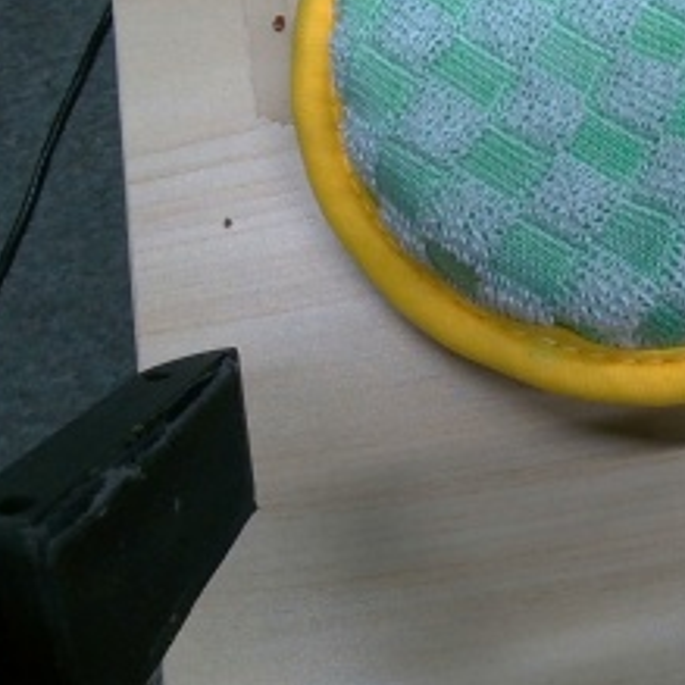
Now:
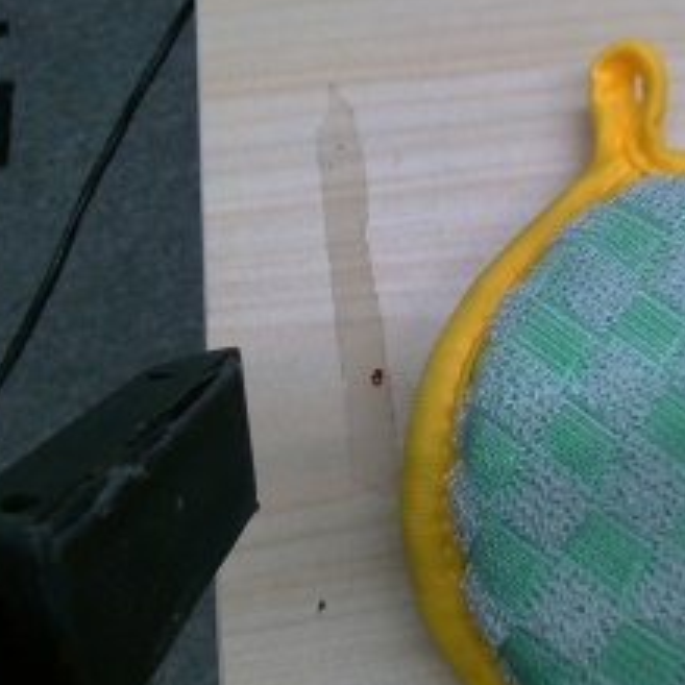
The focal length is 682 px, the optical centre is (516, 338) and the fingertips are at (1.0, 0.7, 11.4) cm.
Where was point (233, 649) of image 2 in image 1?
[142, 263]
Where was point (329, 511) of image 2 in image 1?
[233, 143]
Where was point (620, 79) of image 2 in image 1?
out of view
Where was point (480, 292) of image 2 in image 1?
out of view
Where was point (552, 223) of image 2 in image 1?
out of view
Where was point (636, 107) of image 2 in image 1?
out of view
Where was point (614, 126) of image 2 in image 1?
out of view
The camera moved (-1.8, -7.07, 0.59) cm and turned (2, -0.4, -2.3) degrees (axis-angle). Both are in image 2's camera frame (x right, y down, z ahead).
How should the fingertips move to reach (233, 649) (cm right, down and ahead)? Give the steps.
In image 1: (142, 263)
Lens distortion: small
Without the rotation = (142, 263) rotated by (-2, 0.4, 2.3) degrees = (152, 273)
Disparity in y = 273 − 649 = -376 px
Pixels from centre = 273 − 338 = -65 px
Depth = (focal length × move down − pixels from centre × move ahead) ÷ disparity = (682 × (-7.07) − (-65) × 0.59) ÷ (-376) = (-4821.74 − (-38.35)) ÷ (-376) = -4783.39 ÷ (-376) = 12.7 cm
Right of the camera = (x − centre x) × depth ÷ focal length = (233 − 516) × 12.7 ÷ 682 = -5.3 cm
Down from the camera = (y − centre y) × depth ÷ focal length = (649 − 338) × 12.7 ÷ 682 = 5.8 cm
From the fingertips = (right, down, depth) − fingertips = (-5.3, 5.8, 12.7) − (1.0, 0.7, 11.4) = (-6.3, 5.1, 1.3) cm
Would the fingertips close on that exact spot? no
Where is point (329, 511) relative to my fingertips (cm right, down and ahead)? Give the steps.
In image 1: (233, 143)
Lens distortion: small
Without the rotation = (233, 143) rotated by (-2, 0.4, 2.3) degrees = (249, 158)
Disparity in y = 158 − 511 = -353 px
Pixels from centre = 158 − 338 = -180 px
Depth = (focal length × move down − pixels from centre × move ahead) ÷ disparity = (682 × (-7.07) − (-180) × 0.59) ÷ (-353) = (-4821.74 − (-106.2)) ÷ (-353) = -4715.54 ÷ (-353) = 13.4 cm
Right of the camera = (x − centre x) × depth ÷ focal length = (329 − 516) × 13.4 ÷ 682 = -3.7 cm
Down from the camera = (y − centre y) × depth ÷ focal length = (511 − 338) × 13.4 ÷ 682 = 3.4 cm
From the fingertips = (right, down, depth) − fingertips = (-3.7, 3.4, 13.4) − (1.0, 0.7, 11.4) = (-4.7, 2.7, 2.0) cm
Would the fingertips close on that exact spot? no
